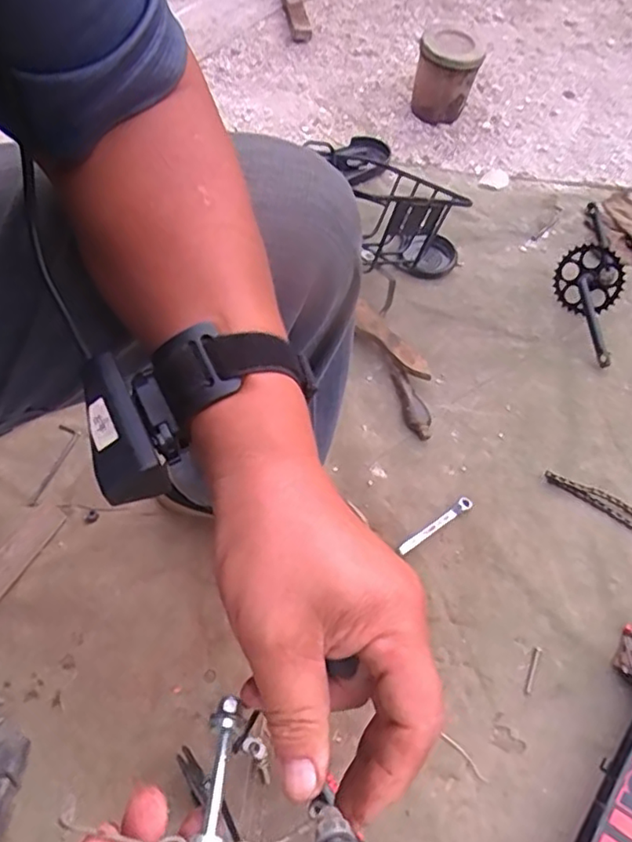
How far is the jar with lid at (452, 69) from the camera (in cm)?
127.8
